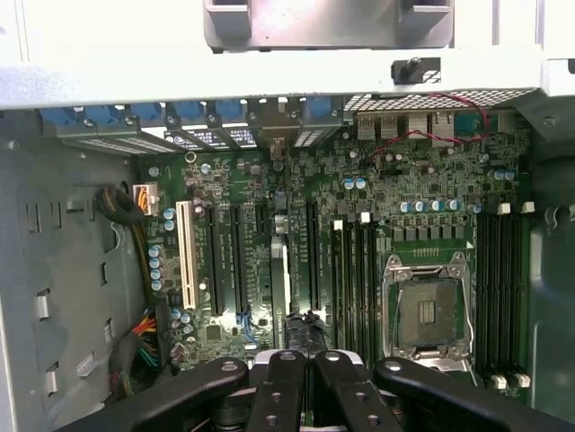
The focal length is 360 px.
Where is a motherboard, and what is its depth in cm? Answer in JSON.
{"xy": [396, 243], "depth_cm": 29.5}
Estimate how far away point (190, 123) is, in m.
0.177
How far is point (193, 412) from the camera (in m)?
0.088
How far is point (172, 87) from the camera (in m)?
0.134
